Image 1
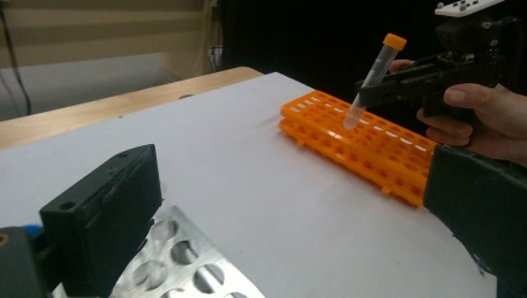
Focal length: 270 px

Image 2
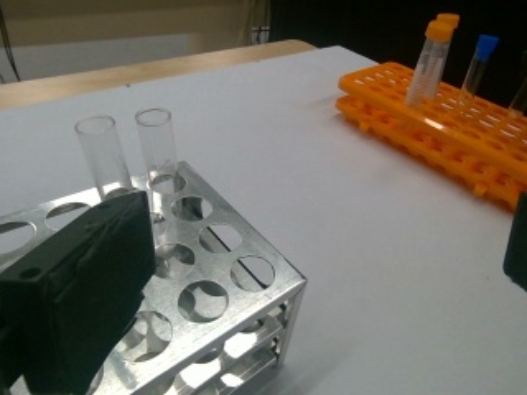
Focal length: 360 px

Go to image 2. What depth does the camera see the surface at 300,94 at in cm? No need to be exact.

47

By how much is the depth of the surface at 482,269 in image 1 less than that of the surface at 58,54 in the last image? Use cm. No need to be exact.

116

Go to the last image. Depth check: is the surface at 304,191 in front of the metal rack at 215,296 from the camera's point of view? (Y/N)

N

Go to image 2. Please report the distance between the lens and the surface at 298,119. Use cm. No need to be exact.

41

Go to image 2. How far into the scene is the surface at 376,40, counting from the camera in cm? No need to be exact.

124

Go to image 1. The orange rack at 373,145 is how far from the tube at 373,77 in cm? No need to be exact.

11

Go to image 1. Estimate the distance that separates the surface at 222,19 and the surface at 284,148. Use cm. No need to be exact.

125

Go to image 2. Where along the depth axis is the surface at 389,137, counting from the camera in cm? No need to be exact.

38

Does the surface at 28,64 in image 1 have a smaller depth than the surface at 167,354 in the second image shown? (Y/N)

N

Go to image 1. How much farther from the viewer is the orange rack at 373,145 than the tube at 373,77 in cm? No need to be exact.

7

